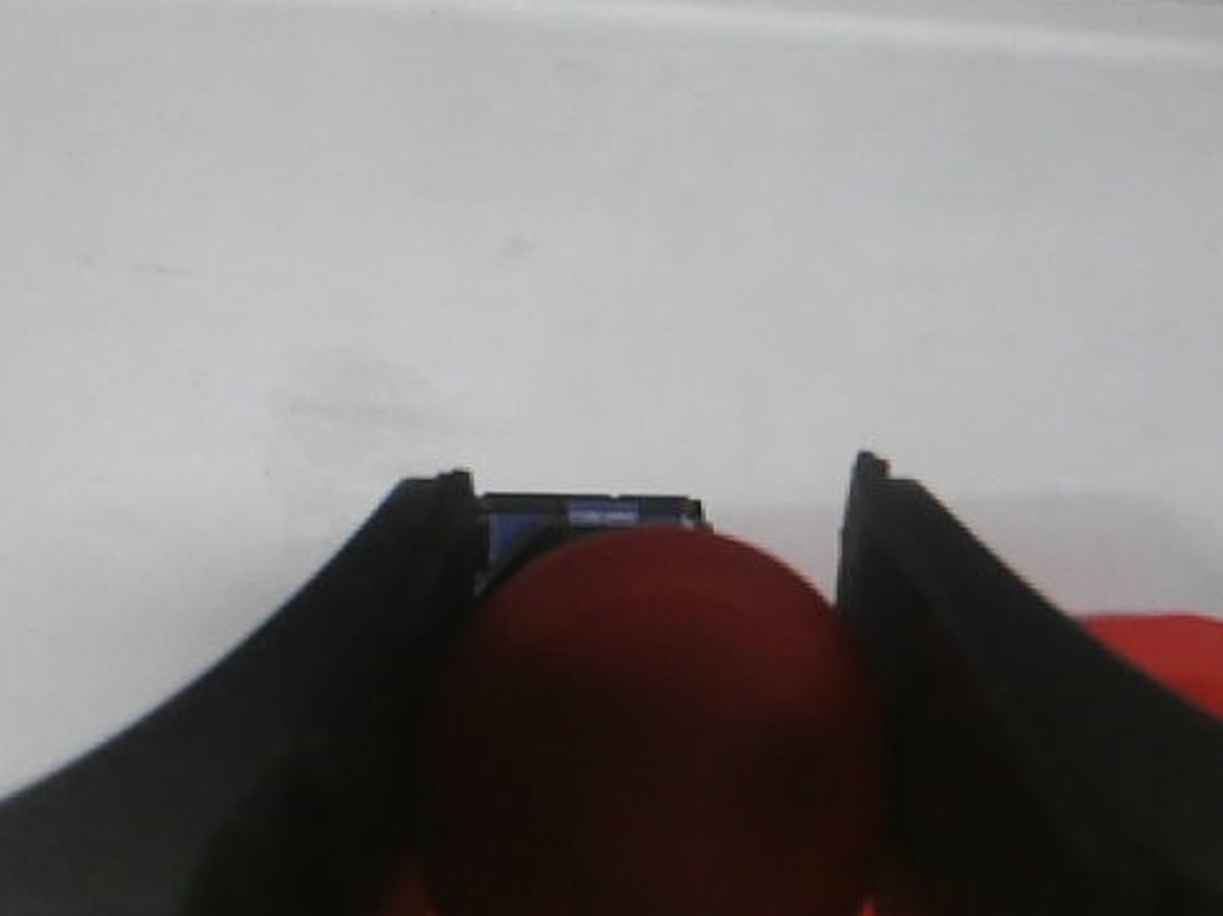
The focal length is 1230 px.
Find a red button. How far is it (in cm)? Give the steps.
Location: (654, 735)
Endpoints: (427, 733), (878, 733)
Size in pixels = 878 - 427 = 451 px
Physical size: about 3.6 cm
Depth = focal length * physical size / size in pixels = 1230 * 3.6 / 451 = 9.8 cm
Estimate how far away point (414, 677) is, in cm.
9.8
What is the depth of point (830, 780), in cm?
9.5
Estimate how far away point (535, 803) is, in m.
0.093
